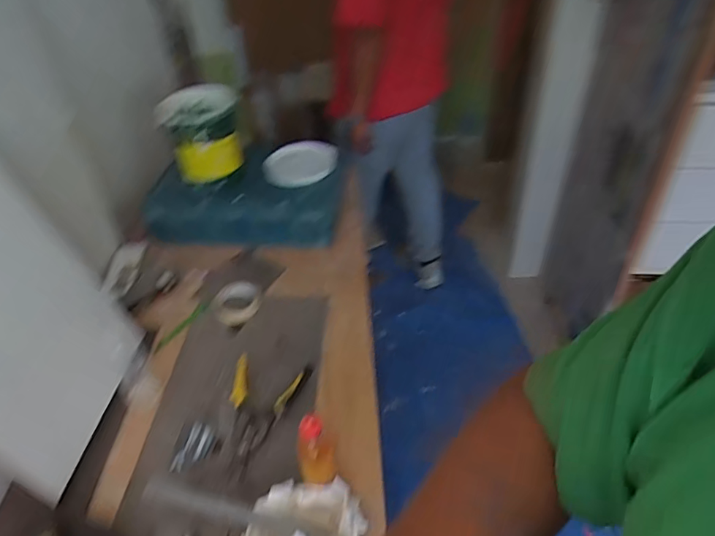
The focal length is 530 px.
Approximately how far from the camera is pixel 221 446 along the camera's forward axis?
35.64 inches

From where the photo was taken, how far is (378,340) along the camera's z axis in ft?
6.317

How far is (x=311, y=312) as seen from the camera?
3.884 feet

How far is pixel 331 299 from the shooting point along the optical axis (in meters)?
1.199

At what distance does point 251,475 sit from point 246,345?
0.305m

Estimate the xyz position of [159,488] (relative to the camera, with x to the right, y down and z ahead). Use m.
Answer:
(-0.319, 0.355, 0.851)

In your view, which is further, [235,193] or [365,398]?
[235,193]

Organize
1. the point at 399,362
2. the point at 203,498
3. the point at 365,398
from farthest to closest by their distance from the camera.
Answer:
the point at 399,362, the point at 365,398, the point at 203,498

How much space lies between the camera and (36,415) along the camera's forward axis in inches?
30.30

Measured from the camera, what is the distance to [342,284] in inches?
48.65

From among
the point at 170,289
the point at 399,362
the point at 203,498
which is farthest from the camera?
the point at 399,362

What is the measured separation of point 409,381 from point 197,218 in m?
0.858

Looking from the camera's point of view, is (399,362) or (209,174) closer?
(209,174)

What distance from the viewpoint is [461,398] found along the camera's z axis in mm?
1771

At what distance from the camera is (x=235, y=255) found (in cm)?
127.5

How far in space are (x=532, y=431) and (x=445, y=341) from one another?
1517 millimetres

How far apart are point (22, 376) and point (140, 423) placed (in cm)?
21.8

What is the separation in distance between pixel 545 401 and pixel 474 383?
148.8 centimetres

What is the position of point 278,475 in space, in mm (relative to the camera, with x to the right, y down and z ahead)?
(-137, 357, 911)

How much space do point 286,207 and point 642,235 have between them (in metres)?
0.872

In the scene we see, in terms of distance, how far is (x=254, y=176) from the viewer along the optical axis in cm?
135.7

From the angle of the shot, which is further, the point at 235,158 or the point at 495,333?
the point at 495,333

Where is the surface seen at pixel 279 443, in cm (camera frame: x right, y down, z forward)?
(-13.7, 30.8, 92.9)
